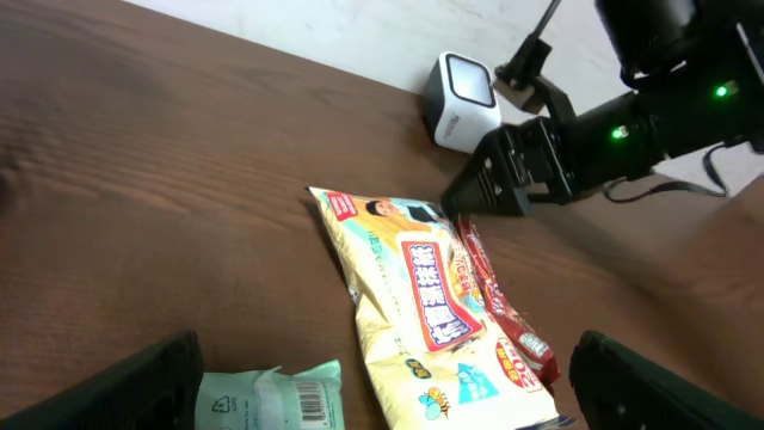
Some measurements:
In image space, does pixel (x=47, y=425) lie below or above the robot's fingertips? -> Below
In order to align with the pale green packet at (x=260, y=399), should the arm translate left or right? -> Left
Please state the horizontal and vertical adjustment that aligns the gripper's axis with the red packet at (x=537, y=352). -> Right 4.3 in and down 5.4 in
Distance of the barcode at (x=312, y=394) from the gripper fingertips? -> 5.2 in
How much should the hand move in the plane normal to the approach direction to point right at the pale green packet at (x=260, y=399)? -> Left 2.4 in and down 3.7 in
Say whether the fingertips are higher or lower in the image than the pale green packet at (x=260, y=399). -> Higher
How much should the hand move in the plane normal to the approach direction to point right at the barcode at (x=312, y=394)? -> Left 1.5 in and down 4.1 in
